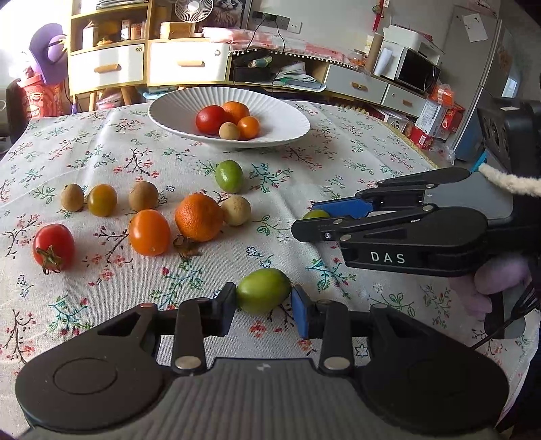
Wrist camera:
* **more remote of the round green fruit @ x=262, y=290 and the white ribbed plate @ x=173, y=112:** the white ribbed plate
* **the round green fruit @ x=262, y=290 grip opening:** 0.032 m
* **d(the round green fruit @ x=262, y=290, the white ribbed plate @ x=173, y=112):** 0.271 m
